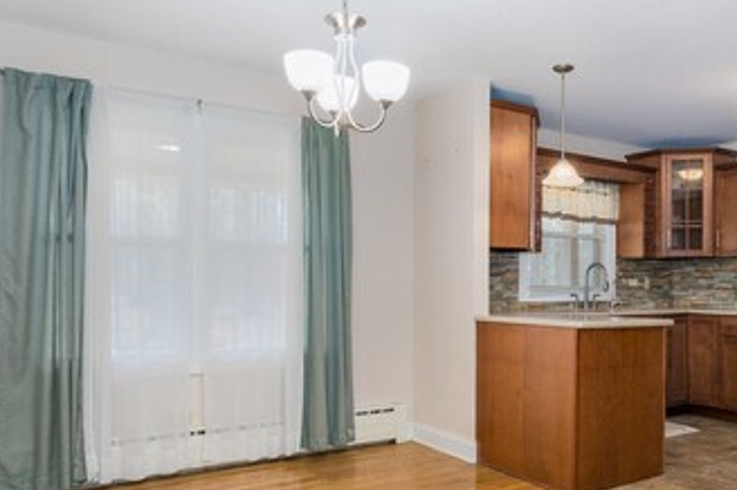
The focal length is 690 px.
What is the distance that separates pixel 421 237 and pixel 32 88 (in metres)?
2.49

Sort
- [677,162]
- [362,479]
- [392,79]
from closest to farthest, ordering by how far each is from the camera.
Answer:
[392,79], [362,479], [677,162]

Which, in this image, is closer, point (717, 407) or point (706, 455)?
point (706, 455)

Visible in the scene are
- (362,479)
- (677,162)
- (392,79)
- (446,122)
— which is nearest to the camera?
(392,79)

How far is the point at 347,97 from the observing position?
112 inches

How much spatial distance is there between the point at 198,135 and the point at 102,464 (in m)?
1.99

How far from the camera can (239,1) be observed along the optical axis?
11.6ft

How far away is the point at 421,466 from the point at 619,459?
126cm

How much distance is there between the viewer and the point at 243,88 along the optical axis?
15.2ft

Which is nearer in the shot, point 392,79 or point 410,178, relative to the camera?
point 392,79

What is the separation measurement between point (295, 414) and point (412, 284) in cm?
127

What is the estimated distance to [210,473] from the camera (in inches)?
171

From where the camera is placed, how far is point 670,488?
3598 mm

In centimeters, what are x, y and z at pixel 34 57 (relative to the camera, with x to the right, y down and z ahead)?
(-176, -100, 412)

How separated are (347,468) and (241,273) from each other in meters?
1.40

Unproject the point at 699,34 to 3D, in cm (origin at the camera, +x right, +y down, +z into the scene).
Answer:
(181, -114, 357)

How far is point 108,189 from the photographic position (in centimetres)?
417

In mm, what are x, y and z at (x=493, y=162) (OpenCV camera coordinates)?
(880, -562, 4710)

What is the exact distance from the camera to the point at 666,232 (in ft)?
19.4

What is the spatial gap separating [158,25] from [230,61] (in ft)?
2.03

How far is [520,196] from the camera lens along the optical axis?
15.6ft

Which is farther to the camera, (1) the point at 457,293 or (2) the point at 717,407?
(2) the point at 717,407

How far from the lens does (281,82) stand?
473 centimetres
